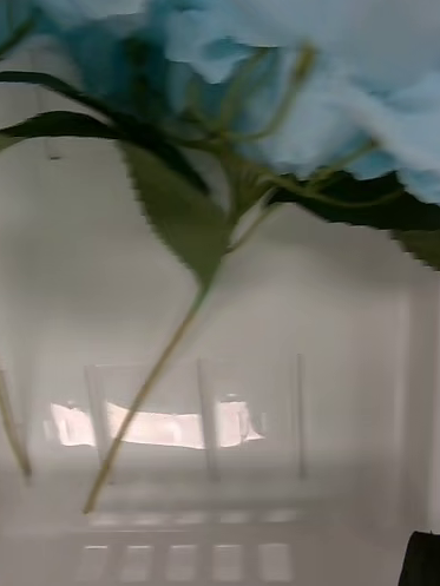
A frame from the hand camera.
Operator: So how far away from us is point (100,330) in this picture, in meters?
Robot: ~0.238 m.
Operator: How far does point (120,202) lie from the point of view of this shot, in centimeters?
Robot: ~22.5 cm.
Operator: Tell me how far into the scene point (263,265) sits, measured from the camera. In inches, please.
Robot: ~9.1 in.
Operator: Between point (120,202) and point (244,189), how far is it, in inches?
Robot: ~2.4 in.
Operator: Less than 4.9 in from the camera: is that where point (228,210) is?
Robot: No.
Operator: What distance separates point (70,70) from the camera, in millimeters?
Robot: ~212 mm.
